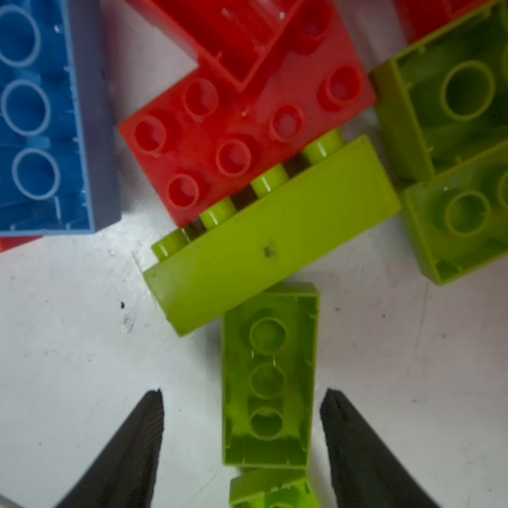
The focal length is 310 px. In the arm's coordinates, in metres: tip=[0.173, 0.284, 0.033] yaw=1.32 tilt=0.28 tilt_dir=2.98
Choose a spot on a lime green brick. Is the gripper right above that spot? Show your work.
Lime green brick: at (309, 211)
Going straight down, the gripper lands at: (247, 374)
Offset right in the picture ~ 0.016 m
Offset up in the picture ~ 0.059 m
Picture right, in the arm's axes = (cos(yaw), sin(yaw)) = (cos(1.32), sin(1.32)) = (0.248, 0.969)
Picture up, in the arm's axes = (-sin(yaw), cos(yaw)) = (-0.969, 0.248)
Move = offset right * picture right + offset up * picture up = 0.016 * (0.248, 0.969) + 0.059 * (-0.969, 0.248) = (-0.053, 0.030) m
Target = tip + move = (0.173, 0.284) + (-0.053, 0.030) = (0.120, 0.314) m
Length of the move = sqrt((-0.053)**2 + 0.030**2) = 0.061 m
Lined up (within 0.02 m)? 0.061 >= 0.02, so no
